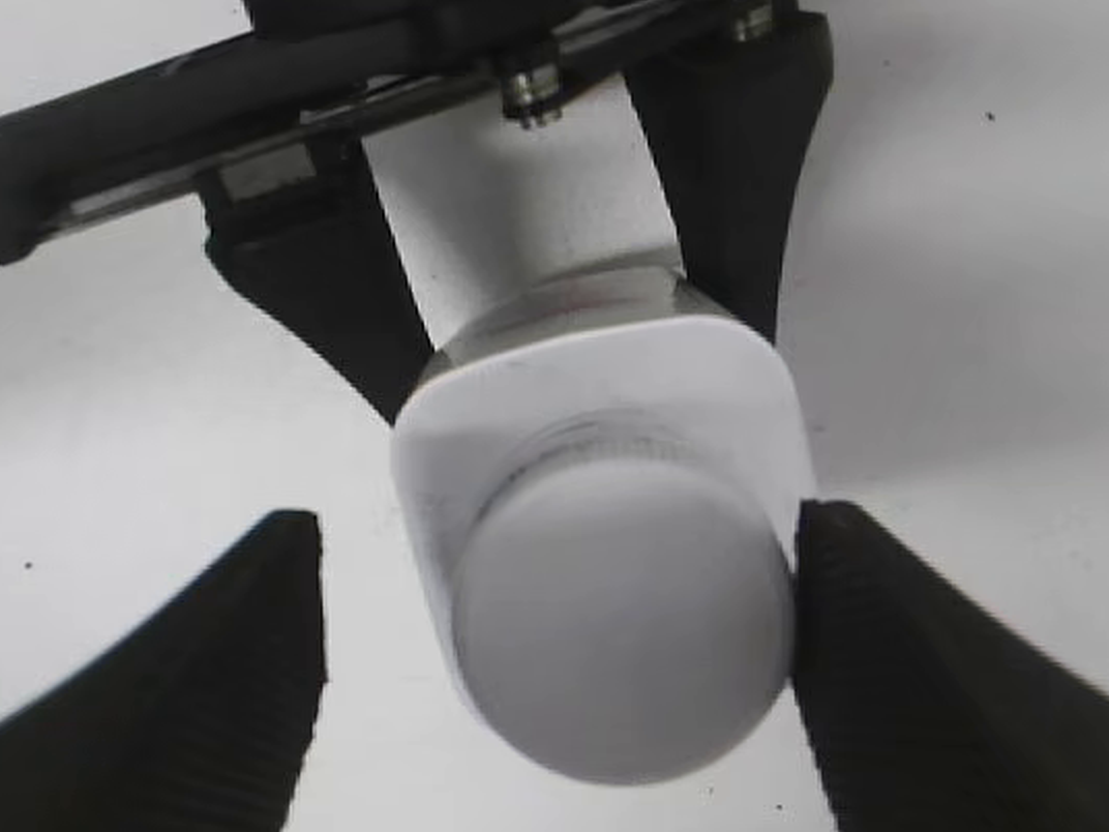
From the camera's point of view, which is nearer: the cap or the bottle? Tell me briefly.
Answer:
Closer: the cap
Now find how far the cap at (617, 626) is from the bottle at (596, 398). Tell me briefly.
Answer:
It's about 34 mm.
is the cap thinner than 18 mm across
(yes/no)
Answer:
no
